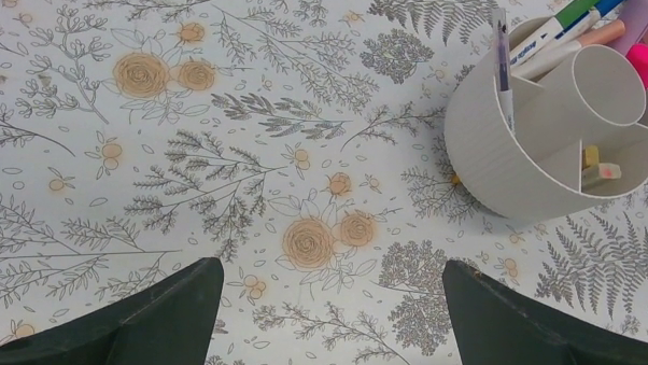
<question>How far sideways must you move the gripper to be aligned with the floral table cover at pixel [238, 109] (millimeters)? Reply in plain English.</question>
<answer>The off-center distance of the floral table cover from the gripper centerline is 78 millimetres left.</answer>
<question>How far does the hand need to go straight ahead to be even with the floral table cover (millimeters)? Reply in plain English.</question>
<answer>The axial distance from the jaws to the floral table cover is 200 millimetres.</answer>
